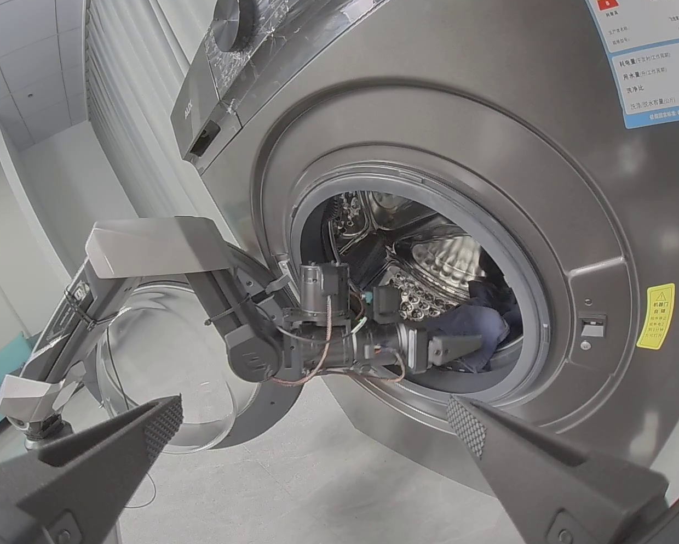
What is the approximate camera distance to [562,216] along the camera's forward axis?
152 millimetres

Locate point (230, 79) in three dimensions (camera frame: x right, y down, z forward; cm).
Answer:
(-10.6, -19.3, 23.5)

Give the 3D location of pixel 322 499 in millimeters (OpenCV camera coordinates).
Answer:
(-26, 534, 564)

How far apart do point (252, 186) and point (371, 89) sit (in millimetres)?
217

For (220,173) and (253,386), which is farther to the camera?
(253,386)

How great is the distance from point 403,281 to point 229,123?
0.502 metres

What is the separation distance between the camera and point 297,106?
0.222 meters

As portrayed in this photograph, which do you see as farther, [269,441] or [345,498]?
[269,441]

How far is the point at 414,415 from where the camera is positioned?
0.428 m

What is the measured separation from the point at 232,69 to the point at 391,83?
16.7 cm

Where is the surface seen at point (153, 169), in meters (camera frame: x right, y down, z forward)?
(-1.600, -0.879, 2.044)

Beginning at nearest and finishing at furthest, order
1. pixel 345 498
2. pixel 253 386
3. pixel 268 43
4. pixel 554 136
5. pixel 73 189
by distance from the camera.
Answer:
1. pixel 554 136
2. pixel 268 43
3. pixel 253 386
4. pixel 345 498
5. pixel 73 189

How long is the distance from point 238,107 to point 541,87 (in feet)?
0.903

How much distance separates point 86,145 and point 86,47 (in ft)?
4.783

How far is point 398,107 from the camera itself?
0.585 feet

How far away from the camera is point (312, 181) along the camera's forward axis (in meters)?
0.281

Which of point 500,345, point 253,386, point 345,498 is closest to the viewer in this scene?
point 500,345

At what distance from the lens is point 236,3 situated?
16.7 centimetres

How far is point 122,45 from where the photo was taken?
1.244 metres

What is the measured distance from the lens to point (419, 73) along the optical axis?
0.150 metres

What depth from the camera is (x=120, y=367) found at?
0.406 meters

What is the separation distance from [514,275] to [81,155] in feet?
15.027

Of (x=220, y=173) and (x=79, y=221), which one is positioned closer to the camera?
(x=220, y=173)
